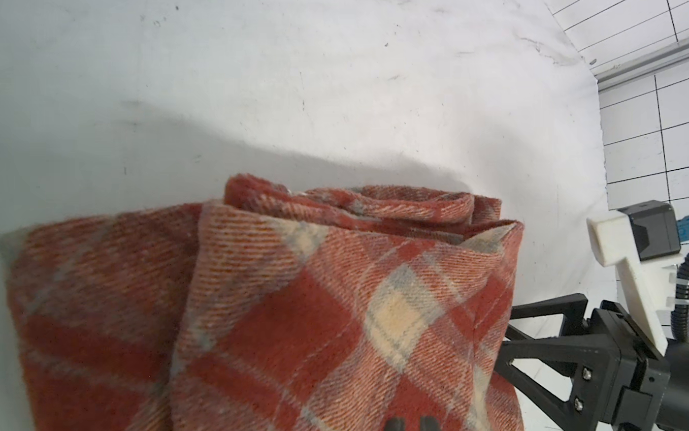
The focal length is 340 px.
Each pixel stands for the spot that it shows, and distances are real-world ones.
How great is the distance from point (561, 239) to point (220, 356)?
45.5 cm

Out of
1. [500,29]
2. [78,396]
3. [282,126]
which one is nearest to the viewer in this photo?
[78,396]

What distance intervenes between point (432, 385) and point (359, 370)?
0.158ft

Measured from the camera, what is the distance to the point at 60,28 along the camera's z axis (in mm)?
142

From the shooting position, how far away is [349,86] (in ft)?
0.732

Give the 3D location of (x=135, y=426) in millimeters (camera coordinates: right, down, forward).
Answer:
(-65, 63, 117)

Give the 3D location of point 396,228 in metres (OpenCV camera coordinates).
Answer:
(0.032, 0.008, 0.198)

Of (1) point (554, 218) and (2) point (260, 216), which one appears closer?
(2) point (260, 216)

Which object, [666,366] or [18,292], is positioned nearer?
[18,292]

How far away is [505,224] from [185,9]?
21.6cm

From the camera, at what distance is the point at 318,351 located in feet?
0.454

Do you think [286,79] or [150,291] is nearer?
[150,291]

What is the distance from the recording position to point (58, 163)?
0.135 meters

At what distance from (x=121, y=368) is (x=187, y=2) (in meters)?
0.142

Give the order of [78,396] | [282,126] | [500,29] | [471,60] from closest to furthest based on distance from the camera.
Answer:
[78,396] < [282,126] < [471,60] < [500,29]

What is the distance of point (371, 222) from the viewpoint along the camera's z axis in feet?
0.614

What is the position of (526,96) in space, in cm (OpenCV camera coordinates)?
(23.2, -14.1, 41.0)

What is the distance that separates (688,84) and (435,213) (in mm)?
734

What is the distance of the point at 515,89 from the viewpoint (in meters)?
0.389

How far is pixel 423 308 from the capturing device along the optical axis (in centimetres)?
17.4

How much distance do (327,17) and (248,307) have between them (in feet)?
0.564

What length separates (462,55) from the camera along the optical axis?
0.320 metres

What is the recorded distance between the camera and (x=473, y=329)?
0.190 m
